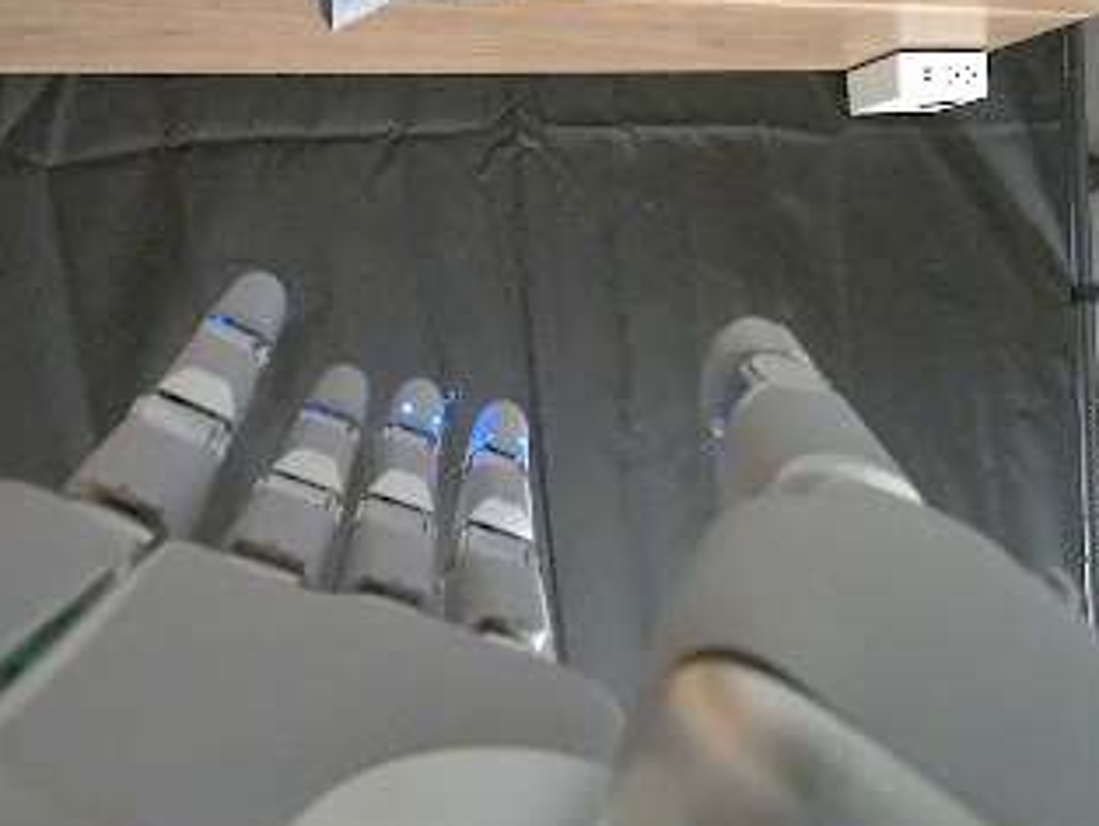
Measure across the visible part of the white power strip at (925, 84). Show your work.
Actual size ≈ 15.9 cm
Endpoints: (848, 84), (985, 84)
Size in the image = 985 - 848 = 137 px
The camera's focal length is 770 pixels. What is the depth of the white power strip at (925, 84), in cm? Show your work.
Distance = focal length · actual size / size in the image = 770 · 15.9 / 137 = 89.4 cm
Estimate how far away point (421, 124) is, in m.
0.706
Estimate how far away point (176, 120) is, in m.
0.638
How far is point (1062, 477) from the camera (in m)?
1.043
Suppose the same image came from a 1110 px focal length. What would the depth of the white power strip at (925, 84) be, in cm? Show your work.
Distance = focal length · actual size / size in the image = 1110 · 15.9 / 137 = 128.8 cm
